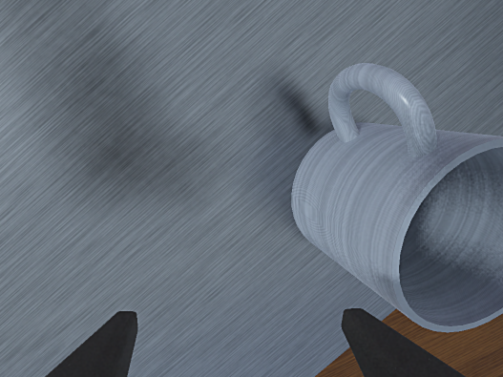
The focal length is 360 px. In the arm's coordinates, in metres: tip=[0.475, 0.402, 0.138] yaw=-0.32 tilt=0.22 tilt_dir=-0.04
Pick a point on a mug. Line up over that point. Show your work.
Mug: pixel (384, 190)
Where the gripper would land: (185, 215)
Error right in the image ≈ 0.068 m
Error up in the image ≈ 0.028 m
Image right, in the arm's axes = (cos(yaw), sin(yaw)) = (cos(-0.32), sin(-0.32)) = (0.949, -0.315)
Image up, in the arm's axes = (-sin(yaw), cos(yaw)) = (0.315, 0.949)
Move = error right × image right + error up × image up = 0.068 × (0.949, -0.315) + 0.028 × (0.315, 0.949) = (0.073, 0.005) m
Goal = tip + move = (0.475, 0.402) + (0.073, 0.005) = (0.548, 0.407) m
Length of the move = √(0.073² + 0.005²) = 0.073 m
Lined up to begin with (within 0.02 m)? 0.073 ≥ 0.02, so no
